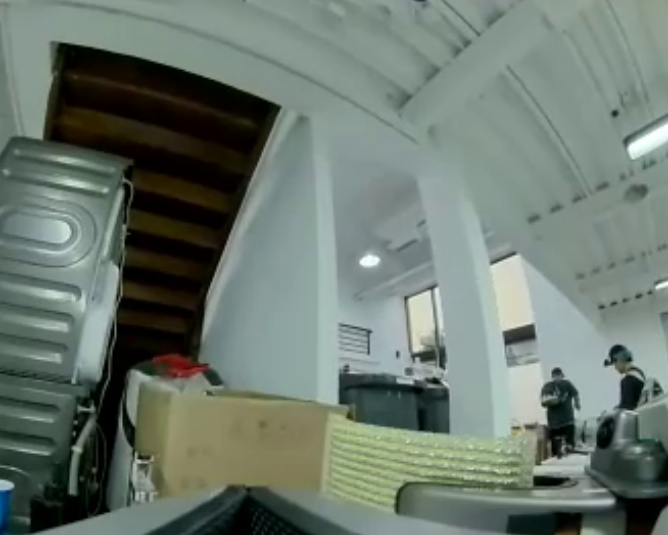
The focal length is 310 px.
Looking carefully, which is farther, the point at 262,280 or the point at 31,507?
the point at 262,280

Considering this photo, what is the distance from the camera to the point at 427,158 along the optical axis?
6.718 feet

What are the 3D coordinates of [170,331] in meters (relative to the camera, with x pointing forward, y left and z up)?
(2.236, 1.315, -0.497)

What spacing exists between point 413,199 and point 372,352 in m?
2.278

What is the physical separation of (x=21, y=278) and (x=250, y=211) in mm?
1564

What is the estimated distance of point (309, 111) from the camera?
1682 mm

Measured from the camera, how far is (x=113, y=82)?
129.6 cm

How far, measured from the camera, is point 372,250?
11.860 ft

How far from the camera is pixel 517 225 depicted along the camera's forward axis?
300.1 centimetres

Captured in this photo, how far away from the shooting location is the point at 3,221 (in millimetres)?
617

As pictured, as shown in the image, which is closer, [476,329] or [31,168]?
[31,168]

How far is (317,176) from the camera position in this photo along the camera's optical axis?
5.020 feet

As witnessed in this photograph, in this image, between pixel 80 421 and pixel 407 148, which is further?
pixel 407 148

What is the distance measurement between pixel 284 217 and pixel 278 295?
44.1cm

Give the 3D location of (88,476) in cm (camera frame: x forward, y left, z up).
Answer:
(58.9, 71.2, -62.0)

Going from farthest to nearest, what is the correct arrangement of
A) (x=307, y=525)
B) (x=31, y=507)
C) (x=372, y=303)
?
(x=372, y=303) > (x=31, y=507) > (x=307, y=525)

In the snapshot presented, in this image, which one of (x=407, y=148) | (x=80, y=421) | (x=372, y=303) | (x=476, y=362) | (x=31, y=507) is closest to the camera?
(x=31, y=507)

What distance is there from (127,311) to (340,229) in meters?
2.138

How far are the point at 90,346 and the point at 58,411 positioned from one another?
22.3 centimetres

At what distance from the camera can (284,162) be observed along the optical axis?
6.142ft

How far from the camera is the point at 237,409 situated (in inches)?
24.71

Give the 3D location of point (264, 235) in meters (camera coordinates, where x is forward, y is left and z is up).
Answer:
(1.854, 0.407, 0.198)

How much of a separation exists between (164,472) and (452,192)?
2.007 metres
